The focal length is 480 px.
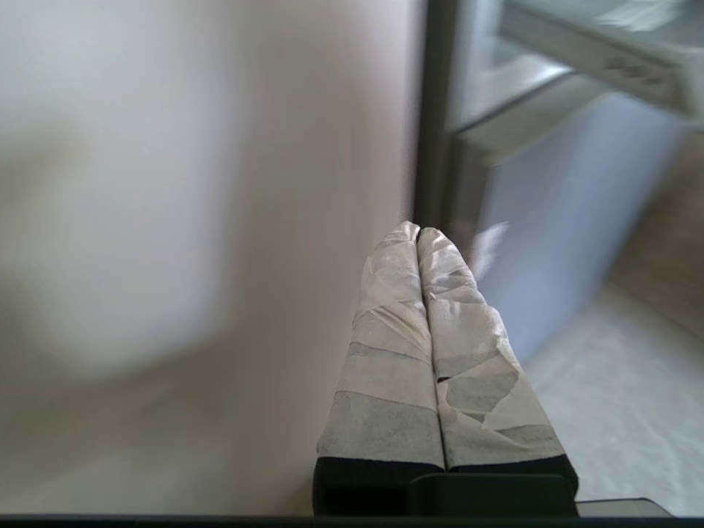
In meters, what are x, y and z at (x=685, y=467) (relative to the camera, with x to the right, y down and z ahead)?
(0.719, 0.440, 0.981)

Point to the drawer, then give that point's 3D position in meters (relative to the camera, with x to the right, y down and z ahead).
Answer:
(638, 70), at (0.238, -0.161, 0.385)

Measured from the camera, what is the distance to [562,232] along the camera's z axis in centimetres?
70.9

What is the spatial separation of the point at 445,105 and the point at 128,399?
436mm

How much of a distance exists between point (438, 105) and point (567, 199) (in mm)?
270

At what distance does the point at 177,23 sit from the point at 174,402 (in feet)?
1.30

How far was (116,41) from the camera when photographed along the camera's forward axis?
0.26 metres

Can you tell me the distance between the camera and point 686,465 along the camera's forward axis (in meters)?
0.98

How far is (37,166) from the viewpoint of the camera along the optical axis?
0.29m

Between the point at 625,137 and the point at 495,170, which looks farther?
the point at 625,137

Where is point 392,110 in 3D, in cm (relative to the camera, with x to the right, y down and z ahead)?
(3.5, -13.2, 40.9)

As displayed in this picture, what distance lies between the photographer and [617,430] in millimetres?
1036

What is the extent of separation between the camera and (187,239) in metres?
0.37

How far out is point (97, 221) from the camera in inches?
13.08

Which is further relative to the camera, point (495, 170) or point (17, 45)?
point (495, 170)

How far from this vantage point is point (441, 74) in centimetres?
45.2

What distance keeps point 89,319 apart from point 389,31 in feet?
1.08
